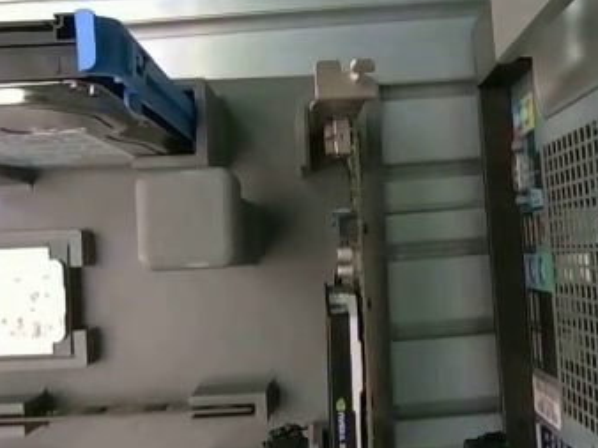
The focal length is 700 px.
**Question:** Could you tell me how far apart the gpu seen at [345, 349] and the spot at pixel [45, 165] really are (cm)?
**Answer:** 16.5 cm

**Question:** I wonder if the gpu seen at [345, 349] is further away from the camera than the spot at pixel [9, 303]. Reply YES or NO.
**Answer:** NO

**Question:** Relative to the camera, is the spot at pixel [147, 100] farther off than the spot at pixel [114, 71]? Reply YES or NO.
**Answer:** YES

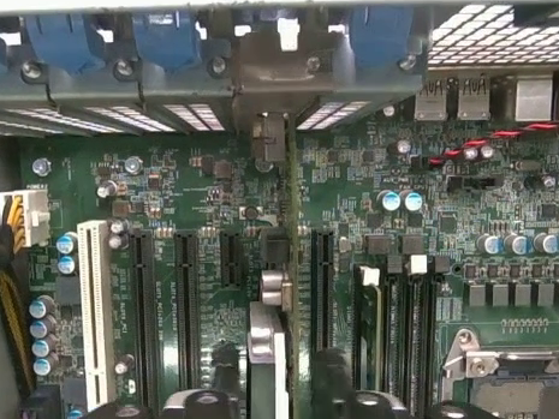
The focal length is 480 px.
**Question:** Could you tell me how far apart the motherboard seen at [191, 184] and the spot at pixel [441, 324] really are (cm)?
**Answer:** 13.1 cm

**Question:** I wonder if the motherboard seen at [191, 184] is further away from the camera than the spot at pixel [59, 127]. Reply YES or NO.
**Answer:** YES

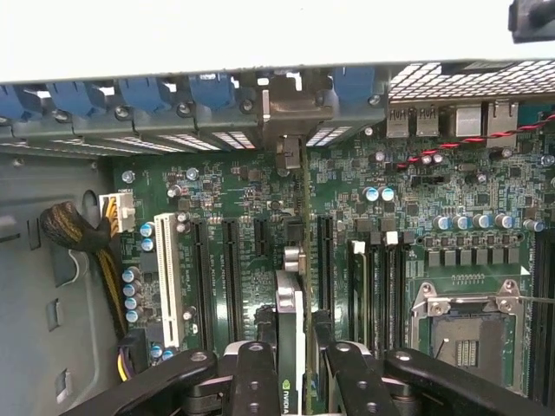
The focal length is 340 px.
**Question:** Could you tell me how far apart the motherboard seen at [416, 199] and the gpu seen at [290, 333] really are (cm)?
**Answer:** 13.2 cm

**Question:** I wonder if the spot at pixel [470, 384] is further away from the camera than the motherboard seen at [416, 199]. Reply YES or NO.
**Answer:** NO

